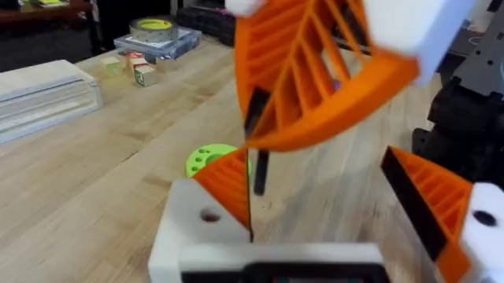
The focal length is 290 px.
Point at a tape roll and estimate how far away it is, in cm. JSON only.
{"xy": [151, 30], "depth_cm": 66.5}
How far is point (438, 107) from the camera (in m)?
0.386
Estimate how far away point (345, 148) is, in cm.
48.2
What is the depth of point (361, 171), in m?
0.438
